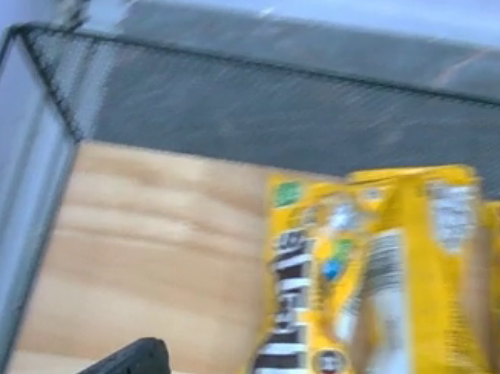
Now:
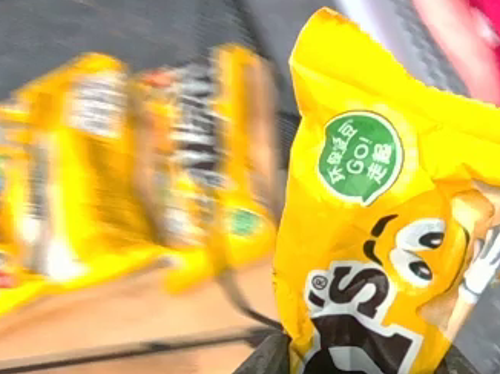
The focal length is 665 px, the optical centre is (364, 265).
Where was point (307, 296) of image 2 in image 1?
moved
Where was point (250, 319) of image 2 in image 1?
out of view
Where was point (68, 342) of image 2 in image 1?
out of view
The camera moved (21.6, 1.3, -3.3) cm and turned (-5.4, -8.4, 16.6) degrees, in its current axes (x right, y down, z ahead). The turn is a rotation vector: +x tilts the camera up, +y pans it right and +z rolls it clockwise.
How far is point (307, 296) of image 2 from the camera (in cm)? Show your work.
Match in image 1: it moved, so can't triangulate
Depth ≈ 11.8 cm
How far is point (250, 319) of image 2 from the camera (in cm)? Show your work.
Match in image 1: out of view, so can't triangulate
Depth ≈ 32.2 cm
